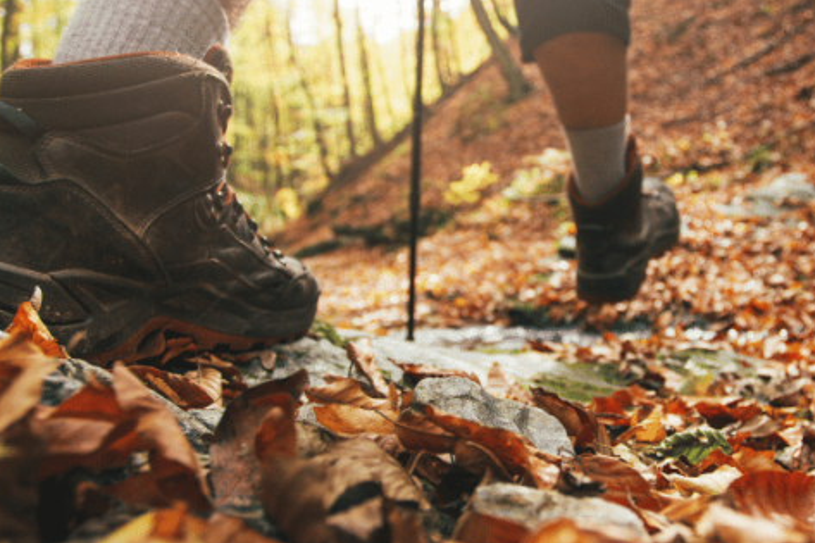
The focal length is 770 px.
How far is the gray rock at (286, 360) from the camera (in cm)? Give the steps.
Endpoints: (245, 381), (345, 350)
True size ≈ 9.1 cm
Apparent size = sqrt((345 - 245)^2 + (381 - 350)^2) = 105 px
Depth = focal length * true size / apparent size = 770 * 9.1 / 105 = 66.7 cm
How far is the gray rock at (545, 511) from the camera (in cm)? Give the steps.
Endpoints: (470, 499), (645, 527)
True size ≈ 6.0 cm
Apparent size = sqrt((645 - 470)^2 + (527 - 499)^2) = 177 px
Depth = focal length * true size / apparent size = 770 * 6.0 / 177 = 26.1 cm
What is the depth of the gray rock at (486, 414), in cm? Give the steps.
Endpoints: (417, 383), (571, 441)
True size ≈ 8.6 cm
Apparent size = sqrt((571 - 417)^2 + (441 - 383)^2) = 165 px
Depth = focal length * true size / apparent size = 770 * 8.6 / 165 = 40.1 cm
